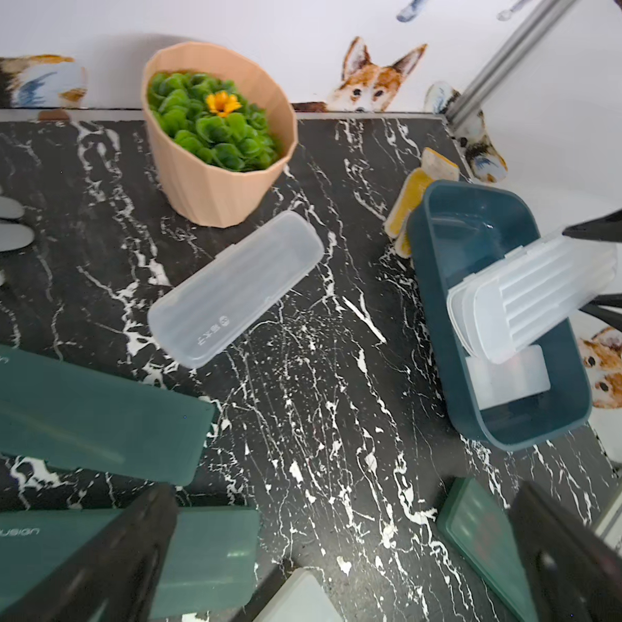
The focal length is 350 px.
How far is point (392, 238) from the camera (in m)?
0.529
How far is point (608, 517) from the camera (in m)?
0.553
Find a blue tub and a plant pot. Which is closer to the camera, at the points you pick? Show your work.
Blue tub: at (470, 223), depth: about 60.3 cm
Plant pot: at (215, 195), depth: about 32.9 cm
Depths: 32.9 < 60.3
Answer: plant pot
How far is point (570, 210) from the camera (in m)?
0.623
